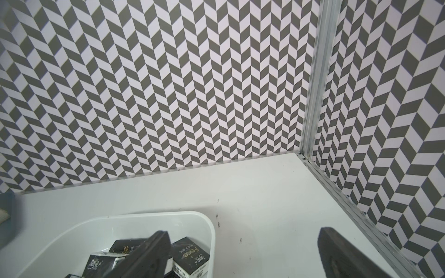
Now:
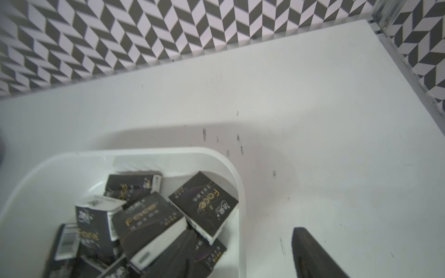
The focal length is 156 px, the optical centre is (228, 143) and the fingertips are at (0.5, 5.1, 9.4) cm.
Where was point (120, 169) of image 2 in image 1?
[124, 237]
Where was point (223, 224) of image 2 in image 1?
[199, 269]
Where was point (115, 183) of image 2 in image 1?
[119, 246]
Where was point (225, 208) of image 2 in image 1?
[201, 258]
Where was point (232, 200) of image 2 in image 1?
[207, 255]
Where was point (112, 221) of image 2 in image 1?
[115, 266]
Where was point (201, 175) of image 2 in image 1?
[187, 238]
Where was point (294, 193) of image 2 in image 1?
[254, 254]
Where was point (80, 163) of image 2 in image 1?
[100, 228]
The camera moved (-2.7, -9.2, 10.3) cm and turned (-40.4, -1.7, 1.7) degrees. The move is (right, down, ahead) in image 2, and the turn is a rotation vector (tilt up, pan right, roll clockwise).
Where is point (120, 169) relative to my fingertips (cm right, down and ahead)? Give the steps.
Match in image 1: (124, 237)
Lens distortion: small, but non-square pixels can throw off triangulation
Estimated depth: about 22.0 cm
Right of the camera: about -15.4 cm
Down from the camera: about 3.4 cm
From the fingertips = (right, down, depth) - fingertips = (-15.4, 3.4, 22.0) - (0.5, 5.1, 9.4) = (-15.9, -1.7, 12.6) cm
Between the fingers? no
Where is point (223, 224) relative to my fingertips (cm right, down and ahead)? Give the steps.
Match in image 1: (199, 269)
Lens distortion: small
Without the rotation = (199, 269) rotated by (40.4, 1.7, -1.7) degrees = (211, 139)
Shift in y = 139 - 224 = -85 px
Pixels from centre = 139 - 143 = -4 px
Depth = (focal length * move down - pixels from centre * move ahead) / shift = (156 * (-9.2) - (-4) * 10.3) / (-85) = (-1435.2 - (-41.2)) / (-85) = -1394 / (-85) = 16.4 cm
Right of the camera: about -0.5 cm
Down from the camera: about 8.0 cm
From the fingertips = (right, down, depth) - fingertips = (-0.5, 8.0, 16.4) - (0.5, 5.1, 9.4) = (-1.0, 2.9, 7.0) cm
Between the fingers? no
